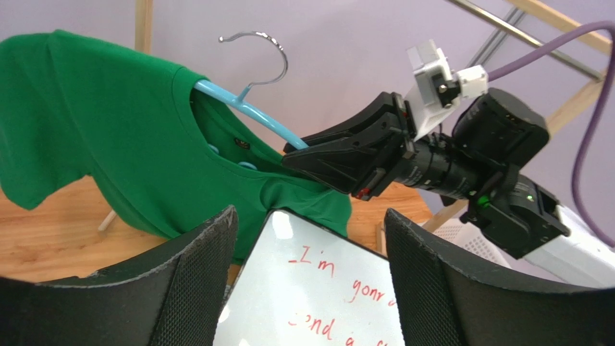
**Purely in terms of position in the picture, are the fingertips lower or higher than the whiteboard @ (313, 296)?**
higher

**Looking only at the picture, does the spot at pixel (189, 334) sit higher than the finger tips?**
no

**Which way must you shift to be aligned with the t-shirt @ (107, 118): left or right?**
left

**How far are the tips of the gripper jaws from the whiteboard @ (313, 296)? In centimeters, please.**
40.0 cm

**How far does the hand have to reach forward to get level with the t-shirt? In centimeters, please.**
15.2 cm

